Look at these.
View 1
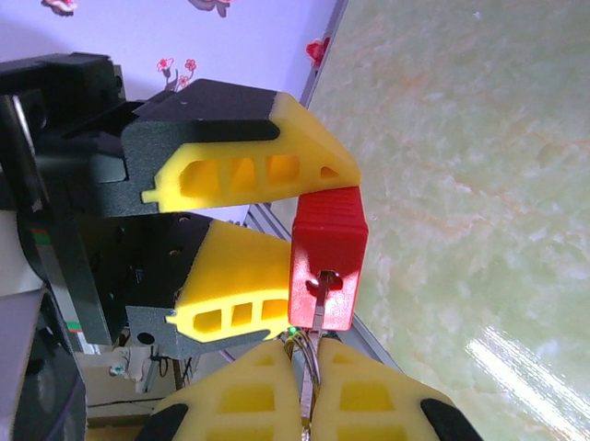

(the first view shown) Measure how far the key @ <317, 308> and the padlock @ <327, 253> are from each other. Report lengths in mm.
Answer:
Estimated: 16 mm.
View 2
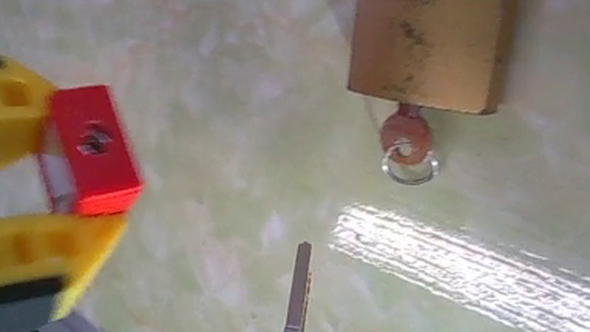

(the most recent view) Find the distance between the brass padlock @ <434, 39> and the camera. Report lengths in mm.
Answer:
Maybe 171 mm.
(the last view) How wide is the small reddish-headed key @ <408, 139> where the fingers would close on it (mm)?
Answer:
Best guess: 16 mm.
